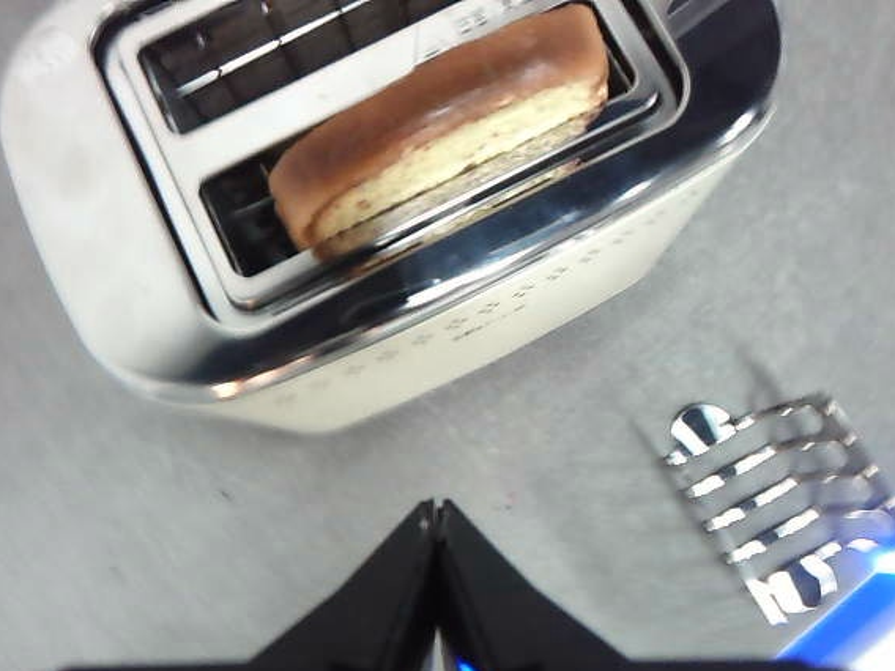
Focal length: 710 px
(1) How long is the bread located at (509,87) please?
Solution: 10.0 centimetres.
